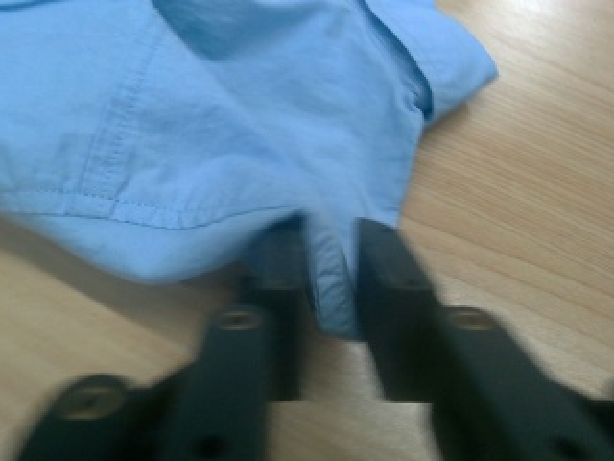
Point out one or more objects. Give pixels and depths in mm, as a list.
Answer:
- table (578, 214): 153 mm
- shirt (154, 125): 122 mm

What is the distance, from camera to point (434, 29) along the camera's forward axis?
164mm

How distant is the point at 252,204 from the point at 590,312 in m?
0.115

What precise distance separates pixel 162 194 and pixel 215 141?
2.3 cm

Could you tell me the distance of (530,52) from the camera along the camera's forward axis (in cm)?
18.7

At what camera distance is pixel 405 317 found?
75 mm

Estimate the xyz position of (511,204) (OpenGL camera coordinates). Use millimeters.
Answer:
(73, 9, -152)

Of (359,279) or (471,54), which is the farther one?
(471,54)

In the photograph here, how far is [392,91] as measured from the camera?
0.149 meters

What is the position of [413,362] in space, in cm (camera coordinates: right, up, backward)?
(1.9, -2.4, -7.7)

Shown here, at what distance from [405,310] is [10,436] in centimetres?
11.1

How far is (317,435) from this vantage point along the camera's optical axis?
0.116m

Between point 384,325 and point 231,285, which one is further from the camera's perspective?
point 231,285

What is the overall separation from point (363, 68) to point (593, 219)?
0.099 meters

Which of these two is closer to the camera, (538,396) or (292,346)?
(538,396)

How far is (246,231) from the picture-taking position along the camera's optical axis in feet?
0.328

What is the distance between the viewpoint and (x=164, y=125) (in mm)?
122

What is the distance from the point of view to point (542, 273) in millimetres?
142
